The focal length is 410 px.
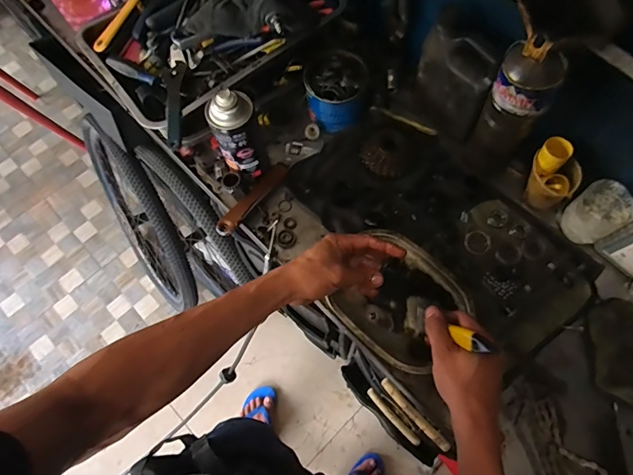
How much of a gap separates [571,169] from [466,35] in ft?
0.800

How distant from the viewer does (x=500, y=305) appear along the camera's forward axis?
591 mm

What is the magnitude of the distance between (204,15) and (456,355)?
60.8cm

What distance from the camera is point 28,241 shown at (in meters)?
1.643

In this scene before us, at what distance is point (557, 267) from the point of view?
23.55 inches

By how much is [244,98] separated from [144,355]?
0.346m

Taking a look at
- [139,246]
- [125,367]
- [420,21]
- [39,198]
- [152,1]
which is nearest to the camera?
[125,367]

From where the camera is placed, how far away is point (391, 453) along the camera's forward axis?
1.278m

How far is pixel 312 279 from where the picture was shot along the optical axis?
0.491 meters

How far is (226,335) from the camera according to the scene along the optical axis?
461 mm

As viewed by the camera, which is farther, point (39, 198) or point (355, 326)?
point (39, 198)

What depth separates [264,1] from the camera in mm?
619

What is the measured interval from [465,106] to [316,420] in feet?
3.611

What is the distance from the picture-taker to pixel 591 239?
0.588 meters

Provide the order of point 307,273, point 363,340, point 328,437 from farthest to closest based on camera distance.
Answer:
point 328,437 → point 363,340 → point 307,273

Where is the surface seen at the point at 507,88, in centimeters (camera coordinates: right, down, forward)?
(23.5, -18.4, 49.0)

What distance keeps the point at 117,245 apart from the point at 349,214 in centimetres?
125.3

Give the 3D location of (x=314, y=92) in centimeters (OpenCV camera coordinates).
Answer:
(-0.2, -23.4, 66.7)

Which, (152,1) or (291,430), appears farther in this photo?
(291,430)

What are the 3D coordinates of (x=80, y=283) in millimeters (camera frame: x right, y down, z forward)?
(-852, 169, 1575)

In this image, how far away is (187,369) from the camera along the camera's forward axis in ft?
1.438

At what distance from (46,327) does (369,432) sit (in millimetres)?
1188

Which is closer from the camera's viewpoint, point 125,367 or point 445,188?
point 125,367
